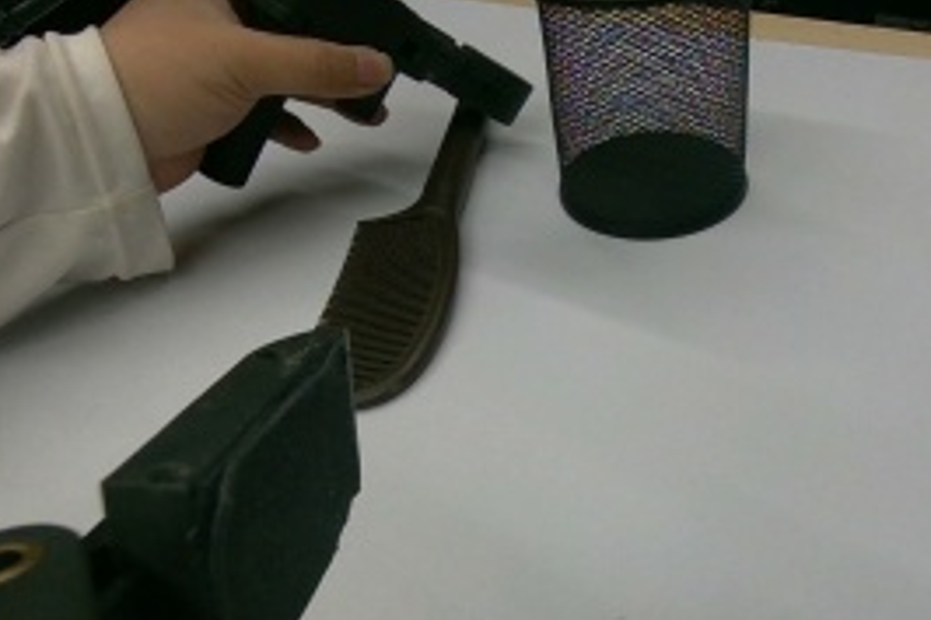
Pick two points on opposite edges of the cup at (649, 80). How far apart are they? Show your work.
Real size ≈ 7.6 cm
Edges: (547, 80), (747, 80)
Size in the image = 747 − 547 = 200 px
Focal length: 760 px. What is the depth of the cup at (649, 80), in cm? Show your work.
Depth = focal length × real size / size in the image = 760 × 7.6 / 200 = 28.9 cm
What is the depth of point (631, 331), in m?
0.27
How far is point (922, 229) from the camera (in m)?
0.30
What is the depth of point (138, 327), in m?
0.30
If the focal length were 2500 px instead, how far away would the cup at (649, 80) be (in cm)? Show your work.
Depth = focal length × real size / size in the image = 2500 × 7.6 / 200 = 95.0 cm
